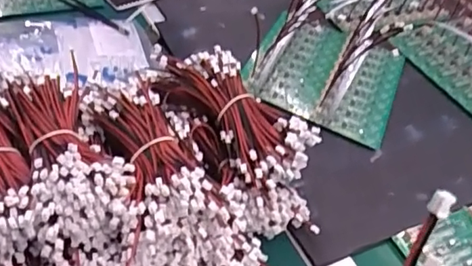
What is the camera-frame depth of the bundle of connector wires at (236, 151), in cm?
49.0
